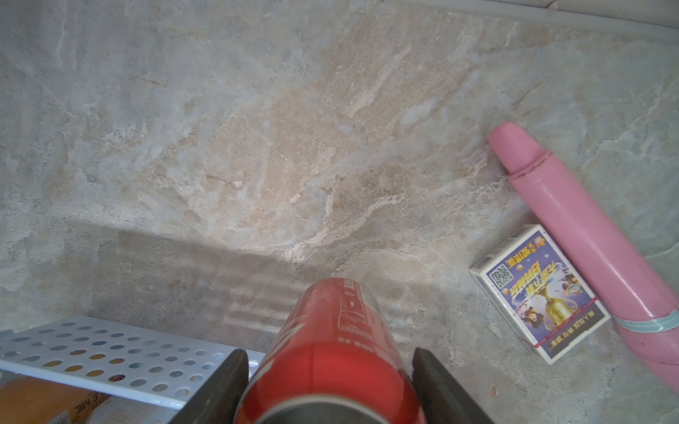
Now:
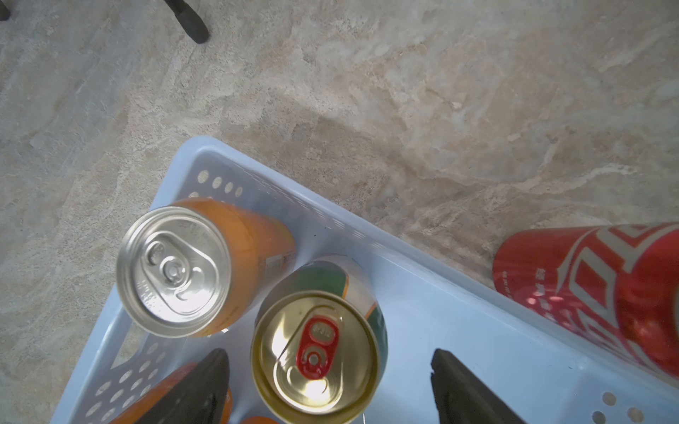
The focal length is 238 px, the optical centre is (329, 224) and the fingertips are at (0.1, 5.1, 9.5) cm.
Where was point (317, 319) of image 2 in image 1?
out of view
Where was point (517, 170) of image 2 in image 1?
[306, 227]
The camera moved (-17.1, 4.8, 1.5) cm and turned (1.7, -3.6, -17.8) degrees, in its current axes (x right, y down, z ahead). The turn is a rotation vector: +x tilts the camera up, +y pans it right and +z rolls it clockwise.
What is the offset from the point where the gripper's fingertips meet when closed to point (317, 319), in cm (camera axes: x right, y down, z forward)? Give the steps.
Match in image 1: out of view, so can't triangulate
Estimated depth ~ 10.0 cm
Right of the camera ~ -0.5 cm
Down from the camera ~ 3.7 cm
Offset = (right, down, depth) - fingertips = (-0.5, 3.7, 10.0) - (0.1, 5.1, 9.5) = (-0.6, -1.4, 0.5) cm
Would the fingertips close on that exact spot? maybe
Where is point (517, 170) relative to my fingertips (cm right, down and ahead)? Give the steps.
Match in image 1: (306, 227)
Lens distortion: small
Without the rotation = (306, 227) rotated by (-1.7, 3.6, 17.8) degrees = (320, 229)
Parallax in x = 320 - 517 = -197 px
Pixels from centre = 320 - 329 = -9 px
Depth = (focal length * move right - pixels from centre * move ahead) / parallax = (238 * (-17.1) - (-9) * 1.5) / (-197) = (-4069.8 - (-13.5)) / (-197) = -4056.3 / (-197) = 20.6 cm
Right of the camera ~ 16.3 cm
Down from the camera ~ -4.4 cm
Offset = (right, down, depth) - fingertips = (16.3, -4.4, 20.6) - (0.1, 5.1, 9.5) = (16.2, -9.5, 11.1) cm
Would the fingertips close on that exact spot? no
